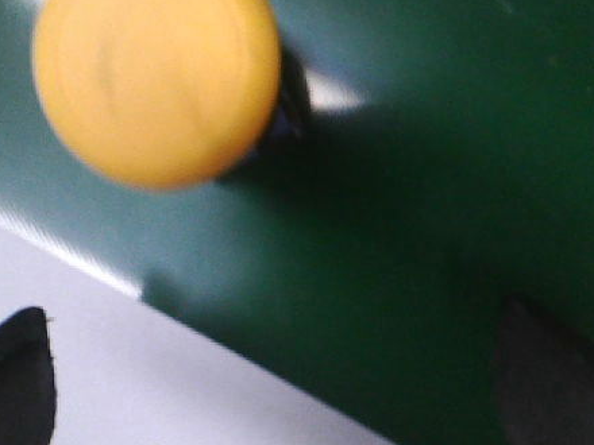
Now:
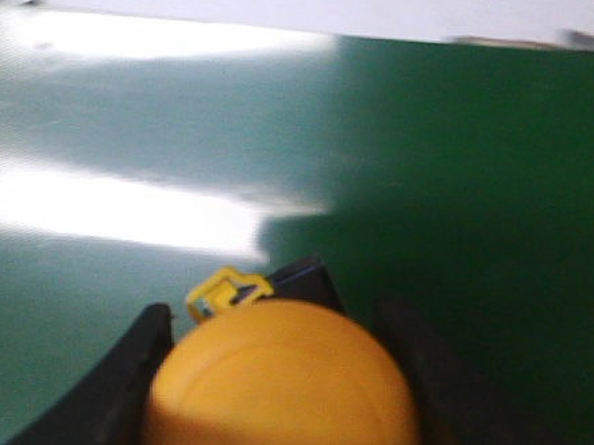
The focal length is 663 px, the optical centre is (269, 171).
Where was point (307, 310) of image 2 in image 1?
moved
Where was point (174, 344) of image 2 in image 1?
on the gripper
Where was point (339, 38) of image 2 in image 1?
out of view
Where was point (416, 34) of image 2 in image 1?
out of view
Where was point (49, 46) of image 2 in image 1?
out of view
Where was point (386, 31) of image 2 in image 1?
out of view
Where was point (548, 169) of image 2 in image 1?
out of view
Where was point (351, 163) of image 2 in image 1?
out of view
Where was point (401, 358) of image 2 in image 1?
on the gripper
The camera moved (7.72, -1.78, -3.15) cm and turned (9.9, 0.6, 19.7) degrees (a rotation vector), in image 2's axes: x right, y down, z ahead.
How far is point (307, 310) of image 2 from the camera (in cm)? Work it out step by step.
Match in image 1: it moved, so can't triangulate
Depth ~ 9.5 cm
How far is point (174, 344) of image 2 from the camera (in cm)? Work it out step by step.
Match in image 1: it moves with the camera, so can't triangulate
Depth ~ 10.4 cm
